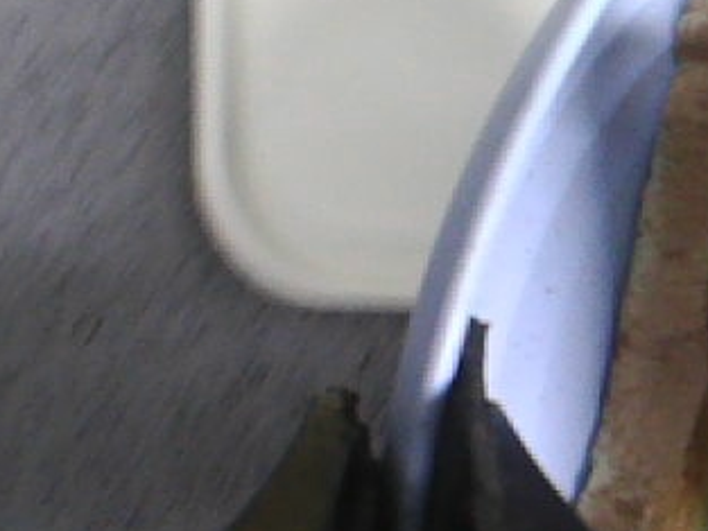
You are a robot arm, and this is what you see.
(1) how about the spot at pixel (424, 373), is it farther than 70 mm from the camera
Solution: yes
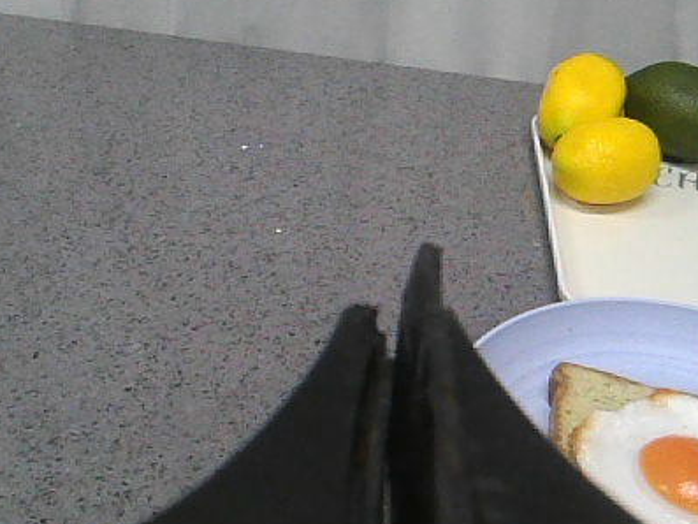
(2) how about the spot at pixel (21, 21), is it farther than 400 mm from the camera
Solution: yes
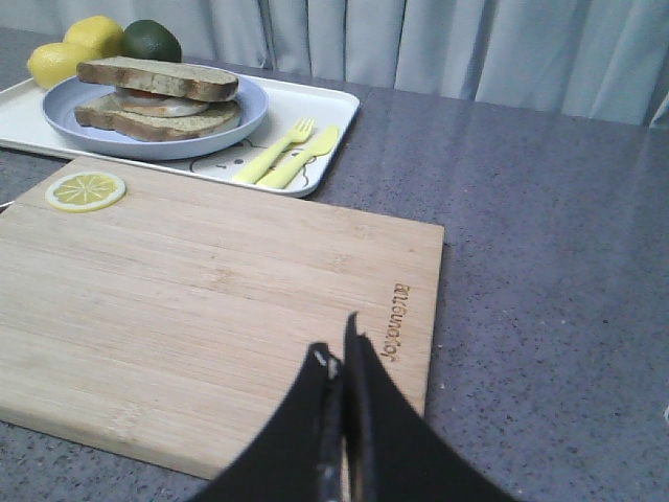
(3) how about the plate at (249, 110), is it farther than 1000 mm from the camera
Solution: no
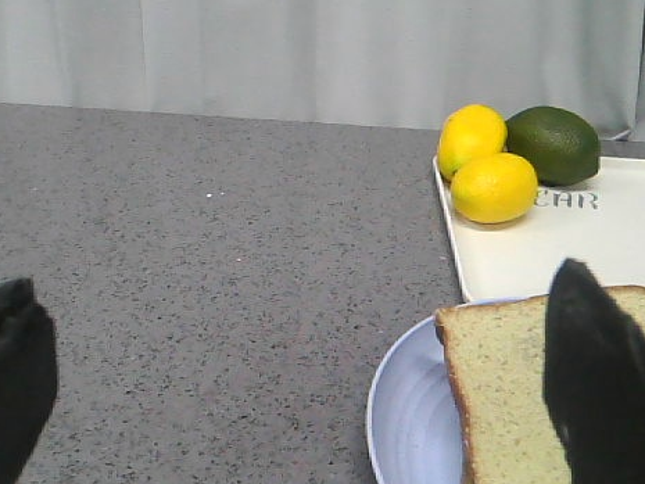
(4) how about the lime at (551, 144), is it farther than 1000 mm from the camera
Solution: no
